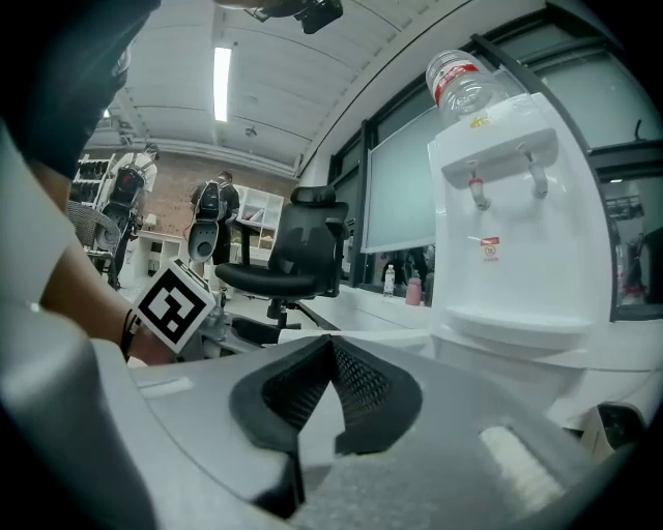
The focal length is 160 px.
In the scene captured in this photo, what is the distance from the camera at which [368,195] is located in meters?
1.525

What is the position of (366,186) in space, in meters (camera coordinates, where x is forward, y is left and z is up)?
(1.537, -0.357, 0.784)

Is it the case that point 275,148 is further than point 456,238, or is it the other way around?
point 275,148

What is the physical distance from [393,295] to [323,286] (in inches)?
24.03

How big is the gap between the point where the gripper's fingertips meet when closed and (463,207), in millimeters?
336

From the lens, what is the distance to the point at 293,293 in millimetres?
530

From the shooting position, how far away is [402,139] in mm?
1176

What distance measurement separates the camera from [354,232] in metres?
1.527

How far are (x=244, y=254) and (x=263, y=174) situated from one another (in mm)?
2713

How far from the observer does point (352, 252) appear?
4.884ft

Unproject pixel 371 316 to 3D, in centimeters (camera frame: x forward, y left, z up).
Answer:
(83.7, -21.9, -30.8)

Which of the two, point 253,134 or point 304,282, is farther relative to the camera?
point 253,134

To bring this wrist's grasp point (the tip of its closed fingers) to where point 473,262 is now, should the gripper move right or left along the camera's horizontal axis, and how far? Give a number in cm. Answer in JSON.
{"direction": "right", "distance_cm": 25.9}

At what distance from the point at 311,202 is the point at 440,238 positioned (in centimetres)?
98.8

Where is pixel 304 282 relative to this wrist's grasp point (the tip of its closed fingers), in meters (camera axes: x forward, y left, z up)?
(0.423, 0.089, -0.018)

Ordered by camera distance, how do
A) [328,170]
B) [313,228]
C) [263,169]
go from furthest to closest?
[263,169] → [328,170] → [313,228]

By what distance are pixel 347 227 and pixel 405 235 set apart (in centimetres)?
67.8

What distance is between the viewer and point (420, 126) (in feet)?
3.274

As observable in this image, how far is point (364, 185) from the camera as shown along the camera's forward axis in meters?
1.533

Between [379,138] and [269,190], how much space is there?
7.179 ft

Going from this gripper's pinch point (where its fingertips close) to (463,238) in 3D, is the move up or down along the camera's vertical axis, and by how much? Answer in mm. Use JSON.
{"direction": "up", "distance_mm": 96}

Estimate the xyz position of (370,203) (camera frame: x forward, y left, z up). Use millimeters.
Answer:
(1509, -386, 587)

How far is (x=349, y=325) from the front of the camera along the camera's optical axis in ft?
3.245

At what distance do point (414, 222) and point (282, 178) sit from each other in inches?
113.18

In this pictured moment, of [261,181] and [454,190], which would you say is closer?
[454,190]

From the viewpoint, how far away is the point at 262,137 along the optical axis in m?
2.217

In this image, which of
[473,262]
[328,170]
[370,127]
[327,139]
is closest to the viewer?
[473,262]
